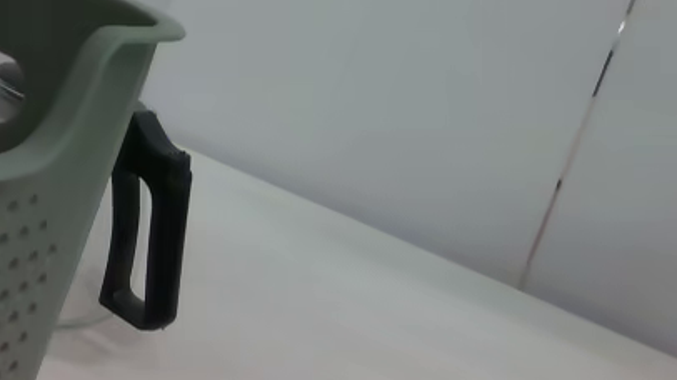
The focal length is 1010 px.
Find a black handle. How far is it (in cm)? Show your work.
Position in the image: (149, 157)
Opposite edges: (135, 326), (158, 119)
Size in the image = √((158 − 135)² + (326 − 119)²) = 208 px
Physical size ≈ 10.5 cm
Depth = focal length × physical size / size in the image = 1010 × 10.5 / 208 = 51.0 cm
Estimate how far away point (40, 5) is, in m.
0.37
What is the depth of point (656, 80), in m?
0.84
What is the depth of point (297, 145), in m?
0.94
